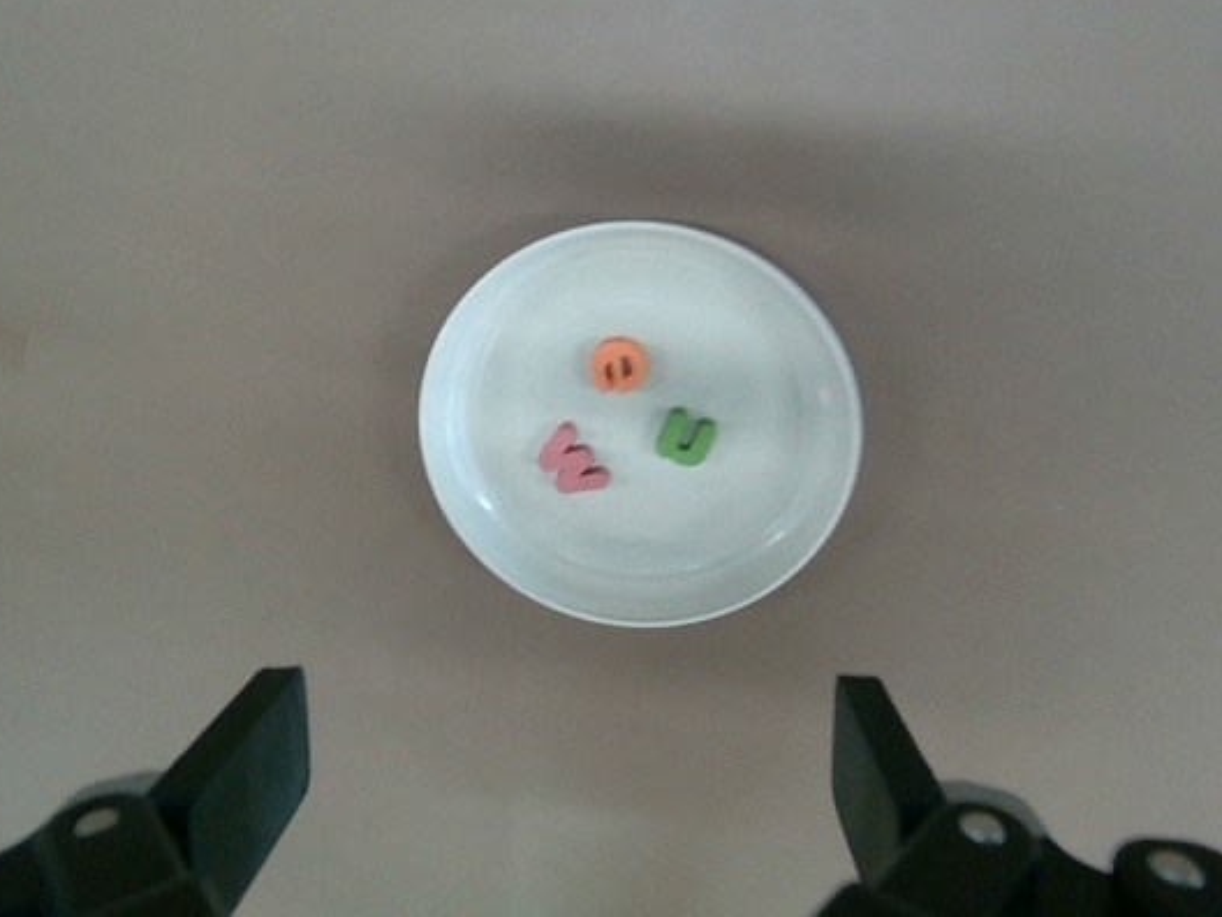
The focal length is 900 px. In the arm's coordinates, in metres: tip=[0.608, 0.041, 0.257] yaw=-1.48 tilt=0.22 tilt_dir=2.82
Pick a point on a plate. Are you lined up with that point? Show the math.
Plate: pixel (674, 545)
Where the gripper would land: (658, 319)
Gap right in the image ≈ 0.008 m
Gap up in the image ≈ -0.115 m
Image right, in the arm's axes = (cos(yaw), sin(yaw)) = (cos(-1.48), sin(-1.48)) = (0.091, -0.996)
Image up, in the arm's axes = (-sin(yaw), cos(yaw)) = (0.996, 0.091)
Move = gap right × image right + gap up × image up = 0.008 × (0.091, -0.996) + (-0.115) × (0.996, 0.091) = (-0.114, -0.018) m
Goal = tip + move = (0.608, 0.041) + (-0.114, -0.018) = (0.494, 0.023) m
Distance to move = √((-0.114)² + (-0.018)²) = 0.115 m
Lined up (within 0.02 m)? 0.115 ≥ 0.02, so no
